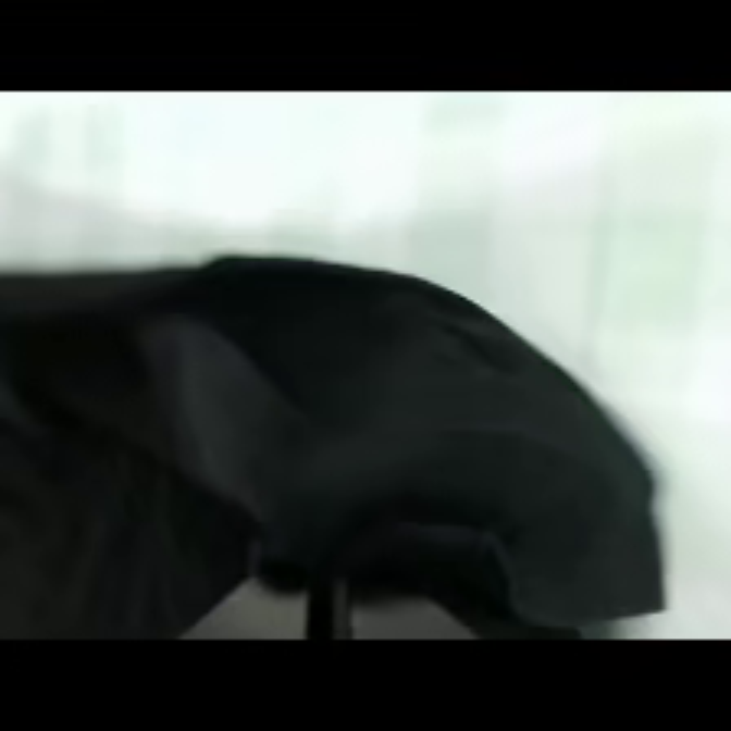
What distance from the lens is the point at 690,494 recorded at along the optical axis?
256 millimetres

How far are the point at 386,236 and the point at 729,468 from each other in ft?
0.542

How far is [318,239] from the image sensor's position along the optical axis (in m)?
0.354

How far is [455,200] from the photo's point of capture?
311 mm

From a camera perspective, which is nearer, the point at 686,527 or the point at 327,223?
the point at 686,527

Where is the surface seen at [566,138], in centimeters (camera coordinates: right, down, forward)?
(9.5, -10.2, 28.6)

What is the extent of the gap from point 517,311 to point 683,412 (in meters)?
0.071

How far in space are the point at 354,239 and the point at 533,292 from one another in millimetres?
91

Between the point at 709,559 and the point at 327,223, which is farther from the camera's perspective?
the point at 327,223

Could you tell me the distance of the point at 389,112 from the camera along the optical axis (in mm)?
335

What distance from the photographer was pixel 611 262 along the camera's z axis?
10.74 inches

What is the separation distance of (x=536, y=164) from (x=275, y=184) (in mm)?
134

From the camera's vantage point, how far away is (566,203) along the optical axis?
28.3 centimetres

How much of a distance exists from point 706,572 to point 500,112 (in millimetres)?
191

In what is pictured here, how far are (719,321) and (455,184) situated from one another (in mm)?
116

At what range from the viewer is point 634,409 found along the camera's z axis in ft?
0.878

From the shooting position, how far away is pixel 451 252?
12.24 inches

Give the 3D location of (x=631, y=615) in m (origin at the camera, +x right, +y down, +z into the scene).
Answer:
(0.110, 0.073, 0.263)

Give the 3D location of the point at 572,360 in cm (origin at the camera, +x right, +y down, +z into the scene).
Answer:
(9.6, -1.7, 28.1)

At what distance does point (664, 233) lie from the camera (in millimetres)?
264
